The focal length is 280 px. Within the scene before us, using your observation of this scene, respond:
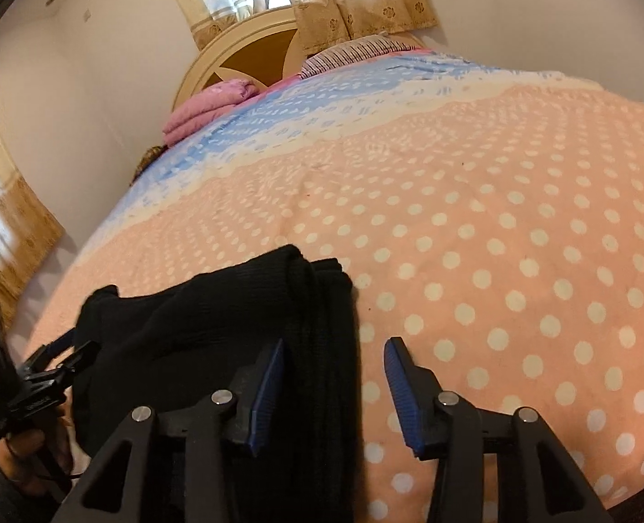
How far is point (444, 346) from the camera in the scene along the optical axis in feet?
0.367

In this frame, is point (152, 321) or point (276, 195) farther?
point (276, 195)

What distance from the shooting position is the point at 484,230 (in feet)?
0.427

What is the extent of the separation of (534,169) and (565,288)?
8.7cm

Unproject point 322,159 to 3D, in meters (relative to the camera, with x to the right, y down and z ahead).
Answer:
(0.000, -0.122, 0.318)

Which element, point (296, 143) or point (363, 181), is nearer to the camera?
point (363, 181)

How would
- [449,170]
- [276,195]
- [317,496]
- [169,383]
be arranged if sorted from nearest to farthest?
1. [317,496]
2. [169,383]
3. [449,170]
4. [276,195]

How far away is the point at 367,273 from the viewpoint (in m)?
0.156

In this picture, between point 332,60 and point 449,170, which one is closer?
point 449,170

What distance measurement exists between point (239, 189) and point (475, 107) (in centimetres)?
32.6

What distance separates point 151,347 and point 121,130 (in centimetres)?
258.5

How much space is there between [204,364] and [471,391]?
0.132 meters

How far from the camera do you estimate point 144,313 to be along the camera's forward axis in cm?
16.5

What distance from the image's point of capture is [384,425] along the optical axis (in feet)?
0.352

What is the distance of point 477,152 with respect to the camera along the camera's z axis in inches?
6.99

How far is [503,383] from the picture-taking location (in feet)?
0.290

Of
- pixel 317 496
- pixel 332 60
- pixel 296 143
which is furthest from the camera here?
pixel 332 60

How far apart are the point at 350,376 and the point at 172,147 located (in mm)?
1784

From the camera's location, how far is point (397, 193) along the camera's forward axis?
186 millimetres

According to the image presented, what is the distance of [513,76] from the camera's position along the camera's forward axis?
12.70 inches

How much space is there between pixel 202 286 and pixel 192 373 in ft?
0.160

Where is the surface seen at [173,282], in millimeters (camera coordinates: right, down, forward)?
(-146, 19, 246)

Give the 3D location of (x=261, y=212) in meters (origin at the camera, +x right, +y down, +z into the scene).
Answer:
(-0.057, -0.047, 0.261)
